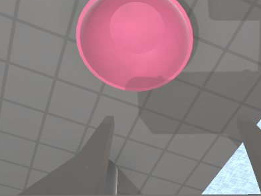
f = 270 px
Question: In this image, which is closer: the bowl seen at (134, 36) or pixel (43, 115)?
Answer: It's the bowl seen at (134, 36).

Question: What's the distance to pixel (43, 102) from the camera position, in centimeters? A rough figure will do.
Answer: Close to 31 centimeters.

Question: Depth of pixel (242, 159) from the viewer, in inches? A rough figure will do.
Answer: 53 inches or so.

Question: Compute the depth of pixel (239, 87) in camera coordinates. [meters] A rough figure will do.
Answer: Somewhere near 0.28 meters.

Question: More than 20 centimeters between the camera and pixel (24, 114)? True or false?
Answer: true

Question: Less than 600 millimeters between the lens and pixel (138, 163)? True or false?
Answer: true

